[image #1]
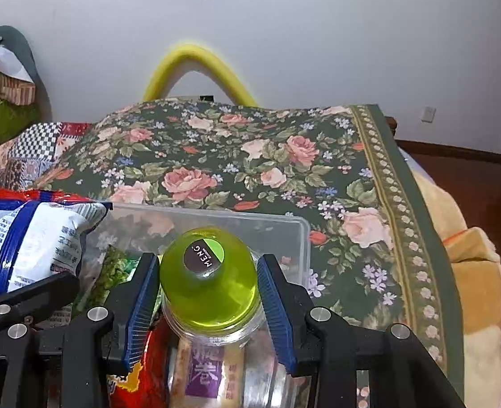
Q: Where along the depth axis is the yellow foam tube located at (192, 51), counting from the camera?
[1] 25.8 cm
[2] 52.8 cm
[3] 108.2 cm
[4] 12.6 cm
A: [3] 108.2 cm
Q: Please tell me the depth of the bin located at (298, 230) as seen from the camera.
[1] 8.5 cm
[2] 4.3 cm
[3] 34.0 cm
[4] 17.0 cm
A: [4] 17.0 cm
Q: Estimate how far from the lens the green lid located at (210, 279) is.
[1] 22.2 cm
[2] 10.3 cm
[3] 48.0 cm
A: [2] 10.3 cm
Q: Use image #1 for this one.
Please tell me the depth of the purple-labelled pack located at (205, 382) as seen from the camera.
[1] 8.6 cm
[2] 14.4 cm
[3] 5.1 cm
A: [2] 14.4 cm
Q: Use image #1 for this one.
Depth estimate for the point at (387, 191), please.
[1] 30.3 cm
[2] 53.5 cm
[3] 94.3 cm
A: [1] 30.3 cm
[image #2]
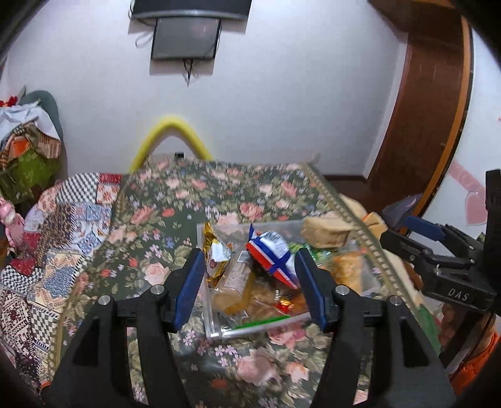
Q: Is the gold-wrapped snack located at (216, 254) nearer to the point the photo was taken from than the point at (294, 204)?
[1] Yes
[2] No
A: [1] Yes
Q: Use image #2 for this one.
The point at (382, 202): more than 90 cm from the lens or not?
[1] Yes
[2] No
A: [1] Yes
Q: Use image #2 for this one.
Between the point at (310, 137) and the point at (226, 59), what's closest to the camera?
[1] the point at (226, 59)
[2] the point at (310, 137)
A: [1] the point at (226, 59)
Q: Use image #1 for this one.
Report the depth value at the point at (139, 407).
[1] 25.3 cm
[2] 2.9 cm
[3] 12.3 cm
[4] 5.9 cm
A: [3] 12.3 cm
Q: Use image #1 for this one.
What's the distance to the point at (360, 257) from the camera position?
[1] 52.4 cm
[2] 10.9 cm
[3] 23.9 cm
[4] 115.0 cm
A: [3] 23.9 cm
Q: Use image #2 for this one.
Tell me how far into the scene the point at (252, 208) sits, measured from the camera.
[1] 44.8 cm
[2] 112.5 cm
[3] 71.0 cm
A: [1] 44.8 cm
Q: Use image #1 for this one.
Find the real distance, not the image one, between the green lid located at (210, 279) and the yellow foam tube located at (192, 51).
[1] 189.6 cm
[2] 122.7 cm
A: [2] 122.7 cm
